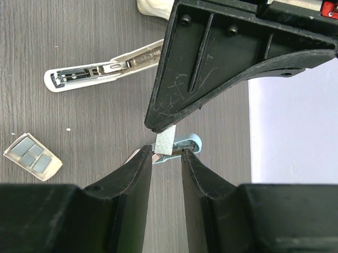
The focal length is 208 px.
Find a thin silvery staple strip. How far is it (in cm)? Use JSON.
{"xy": [166, 143], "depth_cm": 14.2}
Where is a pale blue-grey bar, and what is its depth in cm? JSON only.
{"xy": [191, 143], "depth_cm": 29.7}
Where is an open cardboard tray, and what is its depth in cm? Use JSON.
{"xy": [33, 157], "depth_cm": 25.2}
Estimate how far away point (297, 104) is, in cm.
56.3
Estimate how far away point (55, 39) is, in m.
0.278
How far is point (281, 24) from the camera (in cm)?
11.6
